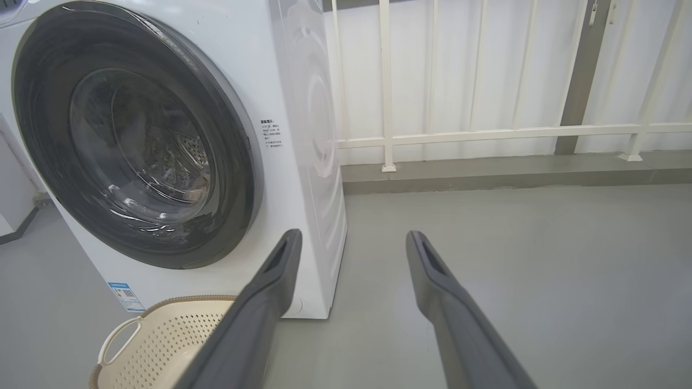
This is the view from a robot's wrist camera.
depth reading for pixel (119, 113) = 21.4 inches
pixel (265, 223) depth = 20.2 inches
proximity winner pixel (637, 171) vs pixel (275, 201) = Pixel (275, 201)
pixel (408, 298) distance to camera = 26.7 inches
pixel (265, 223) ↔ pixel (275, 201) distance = 2.2 inches
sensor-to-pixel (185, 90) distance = 15.5 inches
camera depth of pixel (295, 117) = 17.8 inches
